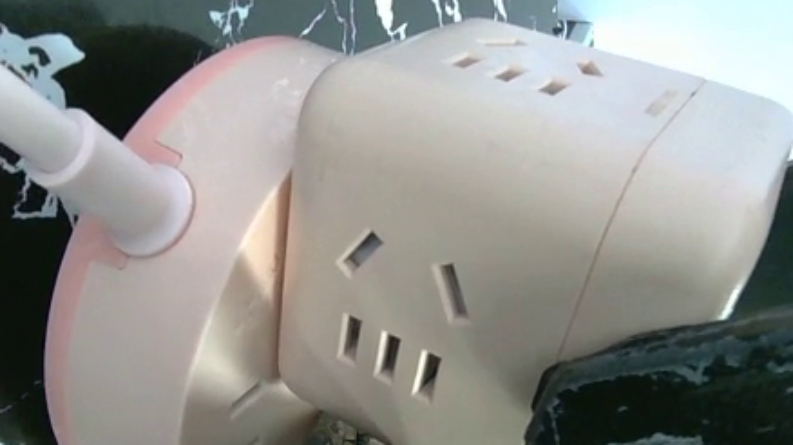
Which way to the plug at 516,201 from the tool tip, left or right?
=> right
